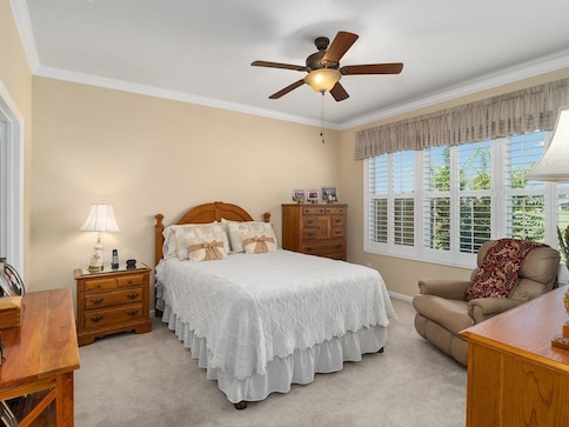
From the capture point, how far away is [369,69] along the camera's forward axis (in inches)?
103

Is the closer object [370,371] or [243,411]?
[243,411]

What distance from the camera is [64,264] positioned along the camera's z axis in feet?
11.3

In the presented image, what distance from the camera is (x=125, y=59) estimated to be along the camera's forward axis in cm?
315

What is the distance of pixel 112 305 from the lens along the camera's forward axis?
3306mm

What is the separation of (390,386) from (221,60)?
3205mm

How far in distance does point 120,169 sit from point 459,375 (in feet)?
12.7

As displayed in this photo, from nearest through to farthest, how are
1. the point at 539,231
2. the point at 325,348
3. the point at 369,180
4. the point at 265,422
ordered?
1. the point at 265,422
2. the point at 325,348
3. the point at 539,231
4. the point at 369,180

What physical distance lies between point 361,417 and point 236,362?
0.88 metres

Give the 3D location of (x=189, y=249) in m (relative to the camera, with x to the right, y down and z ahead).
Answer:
(-1.06, 0.40, 3.62)

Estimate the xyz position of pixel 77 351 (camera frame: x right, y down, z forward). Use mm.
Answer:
(-833, 550, 1290)

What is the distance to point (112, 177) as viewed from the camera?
3.69 m

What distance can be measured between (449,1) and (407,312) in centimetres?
332

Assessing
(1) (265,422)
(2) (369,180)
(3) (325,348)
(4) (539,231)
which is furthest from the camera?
(2) (369,180)

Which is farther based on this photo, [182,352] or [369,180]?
[369,180]

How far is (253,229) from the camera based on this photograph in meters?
4.27

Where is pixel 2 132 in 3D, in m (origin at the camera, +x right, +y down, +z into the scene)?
(-2.31, -0.66, 2.60)

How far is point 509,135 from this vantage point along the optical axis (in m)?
3.55

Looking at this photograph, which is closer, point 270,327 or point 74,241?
point 270,327

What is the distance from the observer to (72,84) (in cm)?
346

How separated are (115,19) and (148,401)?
111 inches

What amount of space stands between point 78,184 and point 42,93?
3.19 feet

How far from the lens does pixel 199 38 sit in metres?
2.77
